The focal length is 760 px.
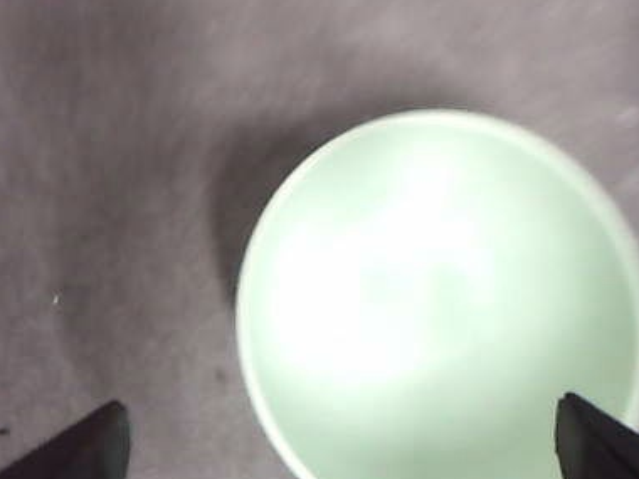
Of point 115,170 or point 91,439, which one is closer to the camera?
point 91,439

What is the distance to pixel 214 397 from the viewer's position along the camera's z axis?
0.279m

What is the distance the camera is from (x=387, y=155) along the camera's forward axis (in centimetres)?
26.4

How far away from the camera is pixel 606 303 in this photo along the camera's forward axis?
26.5cm

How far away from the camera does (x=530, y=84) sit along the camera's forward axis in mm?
320

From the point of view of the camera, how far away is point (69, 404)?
10.60 inches

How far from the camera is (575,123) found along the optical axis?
321mm

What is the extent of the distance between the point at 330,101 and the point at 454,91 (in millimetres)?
53

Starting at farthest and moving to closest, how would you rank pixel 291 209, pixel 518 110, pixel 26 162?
pixel 518 110 → pixel 26 162 → pixel 291 209

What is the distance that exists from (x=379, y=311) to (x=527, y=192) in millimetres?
70

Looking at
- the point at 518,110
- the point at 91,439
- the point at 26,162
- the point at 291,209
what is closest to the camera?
the point at 91,439

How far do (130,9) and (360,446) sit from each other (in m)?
0.184

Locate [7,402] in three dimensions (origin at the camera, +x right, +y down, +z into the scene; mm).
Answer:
(-106, 56, 266)

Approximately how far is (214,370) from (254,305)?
0.164 ft

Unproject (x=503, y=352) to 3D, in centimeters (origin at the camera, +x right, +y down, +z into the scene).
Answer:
(6.9, 4.2, 28.4)

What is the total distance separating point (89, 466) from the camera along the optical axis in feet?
0.349

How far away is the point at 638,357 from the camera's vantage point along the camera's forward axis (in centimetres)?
25.3

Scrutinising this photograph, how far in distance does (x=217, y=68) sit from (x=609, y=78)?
167 millimetres

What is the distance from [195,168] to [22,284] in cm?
7.4

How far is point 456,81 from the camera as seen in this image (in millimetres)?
314

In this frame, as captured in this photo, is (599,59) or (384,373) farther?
(599,59)

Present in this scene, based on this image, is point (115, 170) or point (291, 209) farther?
point (115, 170)

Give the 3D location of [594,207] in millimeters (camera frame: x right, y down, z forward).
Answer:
(95, -11, 262)
